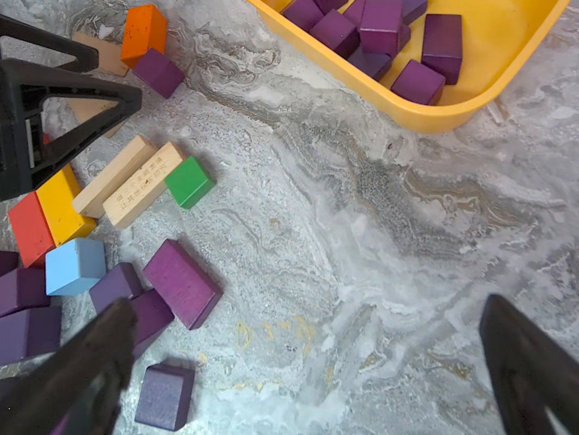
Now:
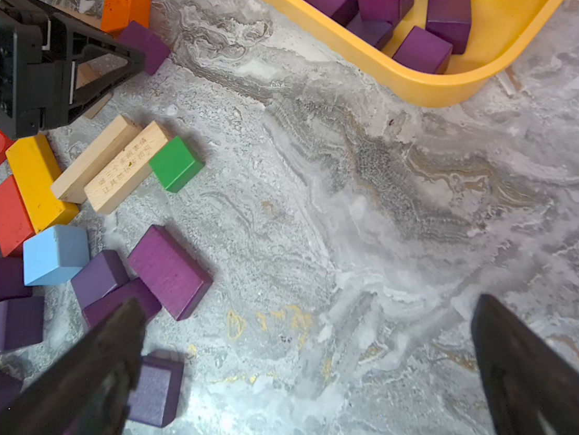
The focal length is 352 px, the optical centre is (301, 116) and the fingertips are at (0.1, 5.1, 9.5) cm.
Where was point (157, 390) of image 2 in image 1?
[171, 395]
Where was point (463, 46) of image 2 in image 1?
[455, 77]
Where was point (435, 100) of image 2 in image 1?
[429, 128]
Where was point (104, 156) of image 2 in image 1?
[122, 174]
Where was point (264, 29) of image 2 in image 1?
[273, 57]
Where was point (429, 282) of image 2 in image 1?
[424, 295]
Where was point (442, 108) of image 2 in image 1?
[436, 134]
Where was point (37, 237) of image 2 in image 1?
[58, 250]
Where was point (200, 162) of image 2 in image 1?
[212, 181]
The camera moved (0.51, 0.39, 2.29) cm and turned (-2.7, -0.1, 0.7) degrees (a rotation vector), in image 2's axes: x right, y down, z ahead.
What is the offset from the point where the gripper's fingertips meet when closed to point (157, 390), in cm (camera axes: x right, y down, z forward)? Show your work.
Same point in image 1: (171, 395)
Lens distortion: small
Without the rotation = (171, 395) rotated by (2.7, 0.1, -0.7) degrees = (179, 370)
Parallax in x = 179 - 157 = 22 px
Pixels from centre = 179 - 301 = -122 px
Depth = (focal length * move right - pixels from centre * move ahead) / parallax = (352 * 0.51 - (-122) * 2.29) / 22 = (179.52 - (-279.38)) / 22 = 458.9 / 22 = 20.9 cm
Right of the camera ~ -8.6 cm
Down from the camera ~ 15.2 cm
Offset = (right, down, depth) - fingertips = (-8.6, 15.2, 20.9) - (0.1, 5.1, 9.5) = (-8.7, 10.1, 11.4) cm
Would the fingertips close on that exact spot? no
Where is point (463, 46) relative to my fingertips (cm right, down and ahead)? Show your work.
Same point in image 1: (455, 77)
Lens distortion: small, but non-square pixels can throw off triangulation
Depth ~ 25.3 cm
Right of the camera ~ 11.6 cm
Down from the camera ~ -4.7 cm
Offset = (right, down, depth) - fingertips = (11.6, -4.7, 25.3) - (0.1, 5.1, 9.5) = (11.5, -9.8, 15.8) cm
Would the fingertips close on that exact spot? no
